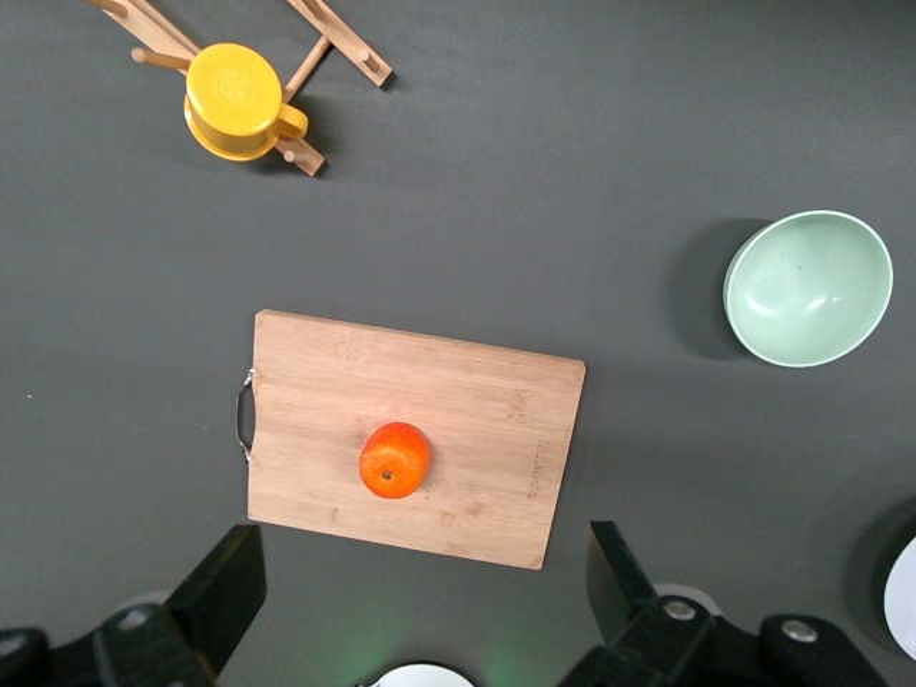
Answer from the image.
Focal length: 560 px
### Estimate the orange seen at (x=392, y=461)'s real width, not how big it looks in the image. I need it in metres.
Roughly 0.06 metres.

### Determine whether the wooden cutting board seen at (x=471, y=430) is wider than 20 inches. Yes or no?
No.

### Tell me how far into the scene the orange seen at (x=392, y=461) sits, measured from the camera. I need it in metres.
Roughly 0.52 metres.

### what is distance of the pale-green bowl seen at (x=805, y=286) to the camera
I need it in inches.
Roughly 20 inches.

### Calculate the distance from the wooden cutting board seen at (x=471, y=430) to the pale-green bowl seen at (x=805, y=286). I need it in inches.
Roughly 14 inches.

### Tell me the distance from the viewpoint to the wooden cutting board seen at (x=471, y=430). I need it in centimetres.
Roughly 57 centimetres.

